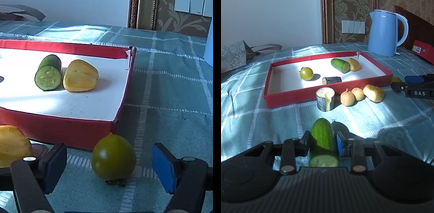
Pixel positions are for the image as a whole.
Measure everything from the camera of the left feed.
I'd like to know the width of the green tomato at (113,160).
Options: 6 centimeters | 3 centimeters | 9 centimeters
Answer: 3 centimeters
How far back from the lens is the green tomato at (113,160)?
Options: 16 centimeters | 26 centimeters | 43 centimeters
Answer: 16 centimeters
